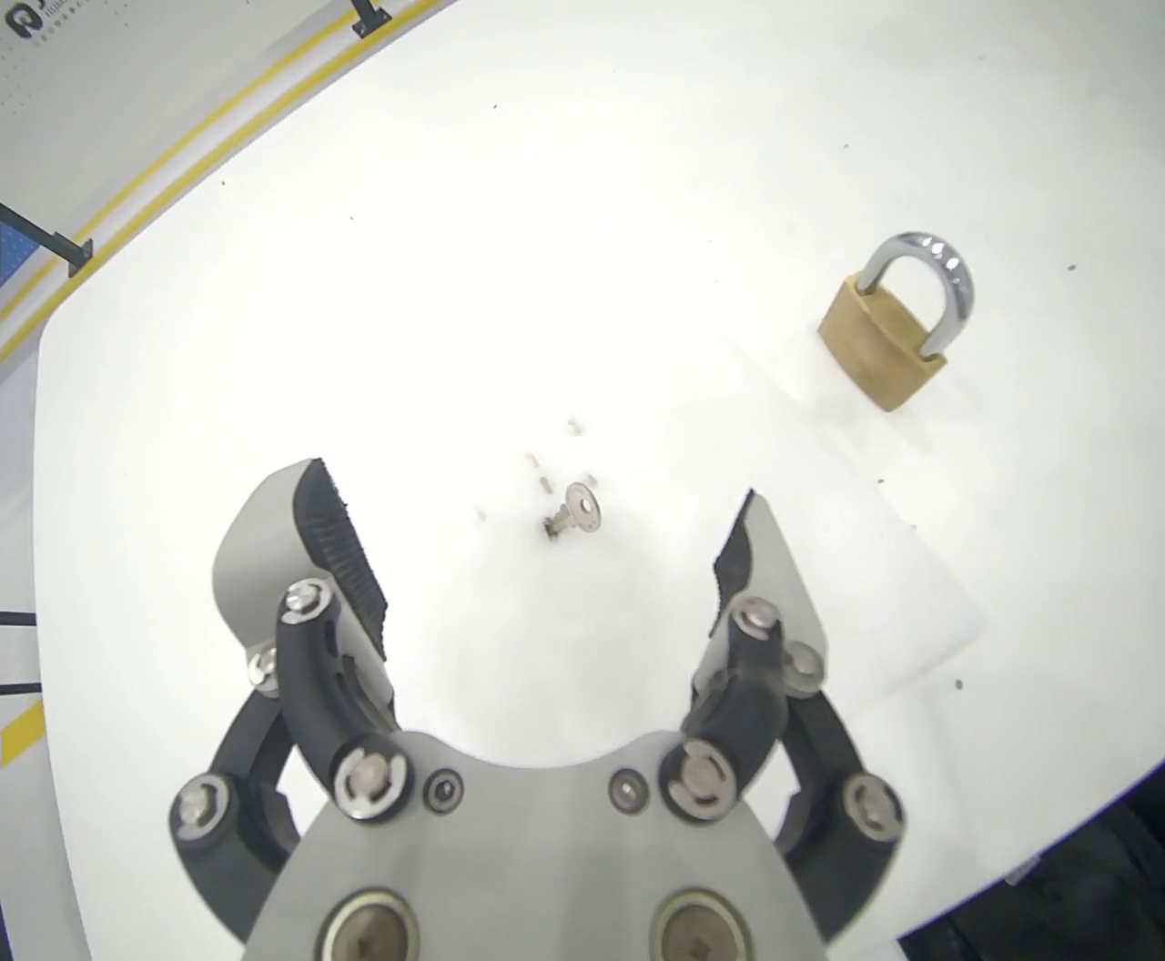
Q1. From the brass padlock @ x=876, y=338, how far is the small silver key @ x=580, y=511, in centimetres?
A1. Roughly 12.3 centimetres in a straight line.

Q2. Tell me how wide the brass padlock is. I need it in centimetres.
A2. Best guess: 3.8 centimetres.

Q3. How far does the brass padlock lie from the point of view of this shot, in centimetres?
A3. 14.6 centimetres or so.

